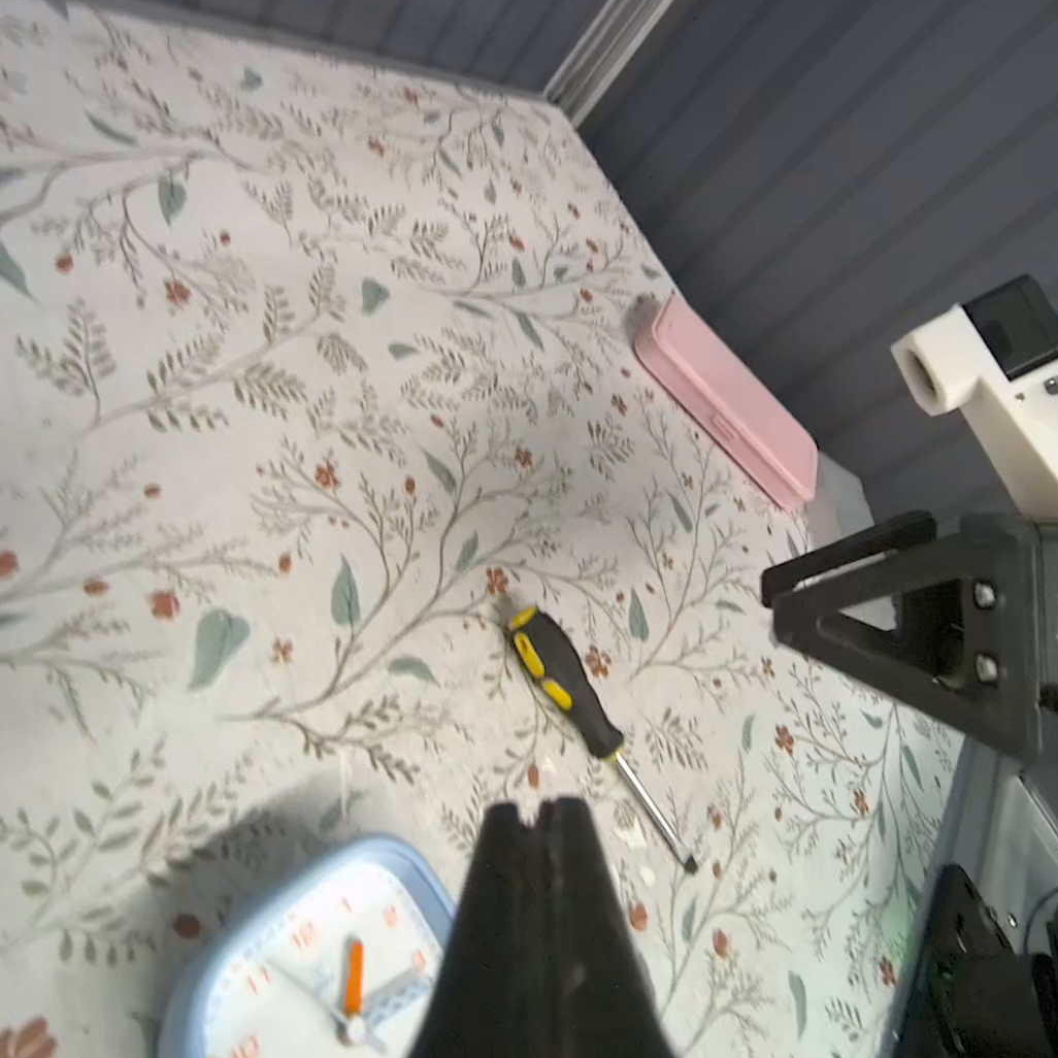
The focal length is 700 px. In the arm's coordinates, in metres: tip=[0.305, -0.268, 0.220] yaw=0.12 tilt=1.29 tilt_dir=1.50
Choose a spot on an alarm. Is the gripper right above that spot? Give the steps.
Alarm: pixel (288, 960)
Going straight down, the gripper lands at: (213, 998)
Gap right in the picture ≈ 0.020 m
Gap up in the picture ≈ 0.011 m
Picture right, in the arm's axes = (cos(yaw), sin(yaw)) = (cos(0.12), sin(0.12)) = (0.993, 0.120)
Picture up, in the arm's axes = (-sin(yaw), cos(yaw)) = (-0.120, 0.993)
Move = gap right * picture right + gap up * picture up = 0.020 * (0.993, 0.120) + 0.011 * (-0.120, 0.993) = (0.019, 0.013) m
New position = tip + move = (0.305, -0.268) + (0.019, 0.013) = (0.324, -0.255) m
Length of the move = sqrt(0.019^2 + 0.013^2) = 0.023 m
Lined up (within 0.02 m)? 0.023 >= 0.02, so no
